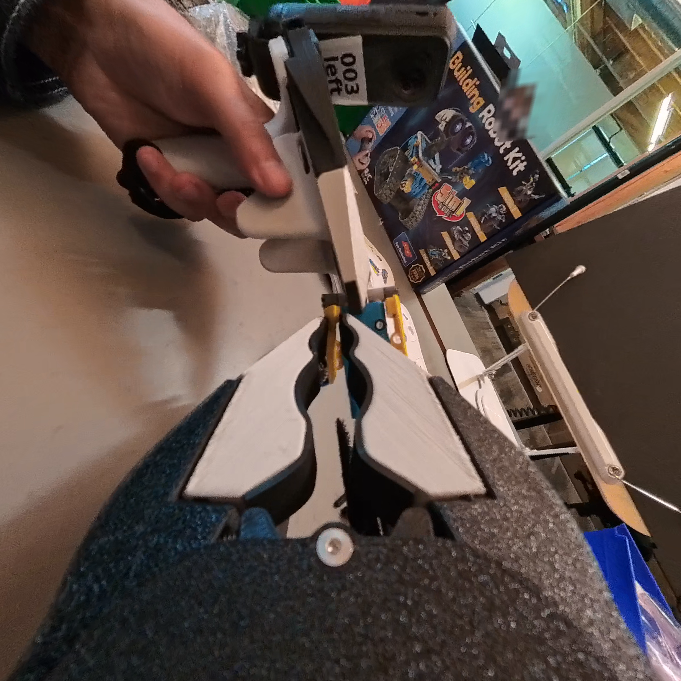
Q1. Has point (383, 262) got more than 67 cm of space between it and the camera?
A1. No.

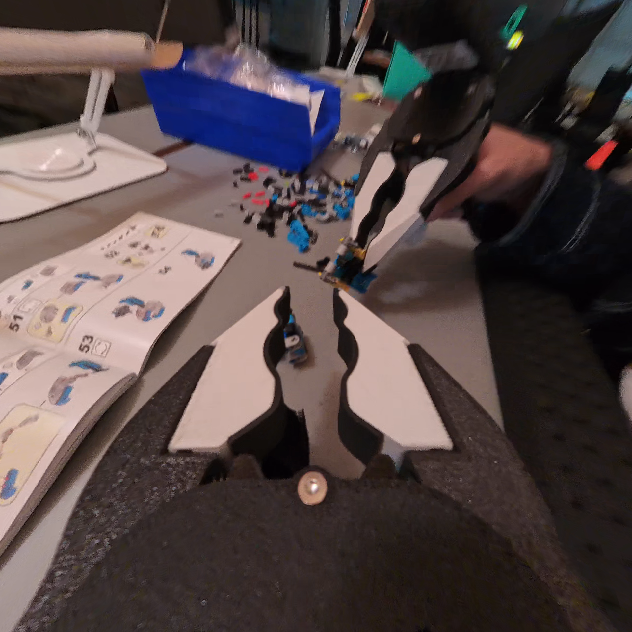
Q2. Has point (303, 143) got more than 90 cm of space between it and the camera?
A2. No.

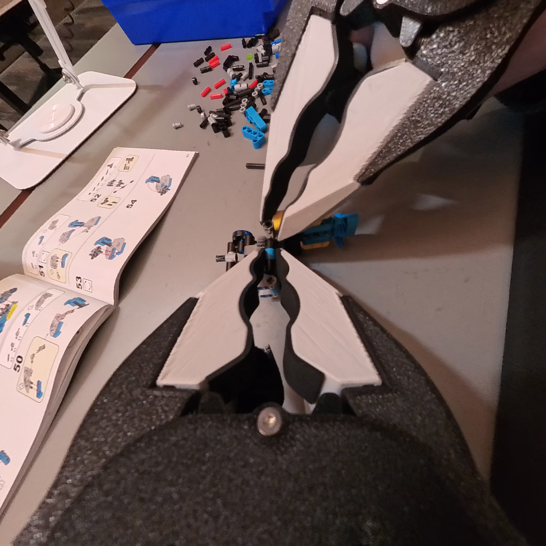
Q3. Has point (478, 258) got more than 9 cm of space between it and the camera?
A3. Yes.

